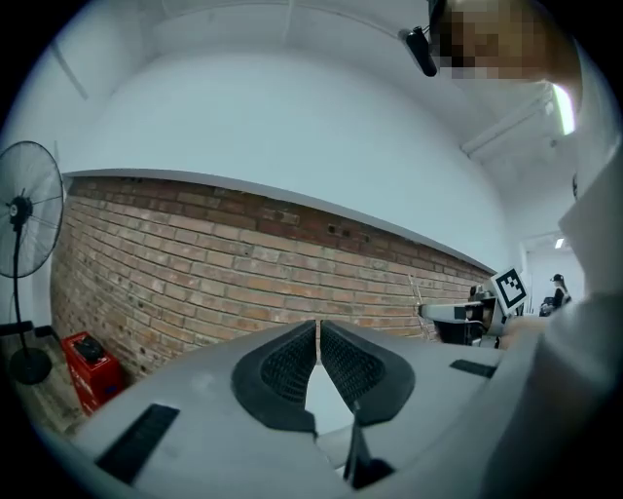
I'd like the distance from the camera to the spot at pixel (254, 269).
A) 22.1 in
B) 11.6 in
A) 22.1 in

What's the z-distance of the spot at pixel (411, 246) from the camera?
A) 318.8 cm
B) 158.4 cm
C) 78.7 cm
C) 78.7 cm

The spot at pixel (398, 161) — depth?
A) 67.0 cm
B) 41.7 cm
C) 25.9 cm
A) 67.0 cm

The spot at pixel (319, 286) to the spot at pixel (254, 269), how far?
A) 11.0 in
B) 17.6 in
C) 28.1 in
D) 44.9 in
A) 11.0 in

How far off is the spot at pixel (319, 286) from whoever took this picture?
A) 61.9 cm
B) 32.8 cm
A) 61.9 cm

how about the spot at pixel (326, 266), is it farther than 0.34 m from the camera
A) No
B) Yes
B) Yes

